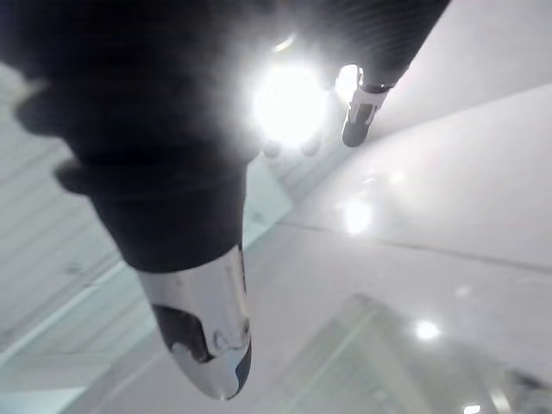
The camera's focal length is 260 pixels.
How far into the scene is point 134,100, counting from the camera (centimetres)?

5.2 centimetres, roughly.

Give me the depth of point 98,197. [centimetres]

The camera is 6.2 centimetres from point 98,197.

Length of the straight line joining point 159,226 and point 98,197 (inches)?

roughly 0.6 inches

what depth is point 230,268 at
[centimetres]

It's roughly 8.0 centimetres from the lens.

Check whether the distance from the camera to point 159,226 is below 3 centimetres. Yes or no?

No.

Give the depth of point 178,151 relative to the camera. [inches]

Roughly 2.3 inches.

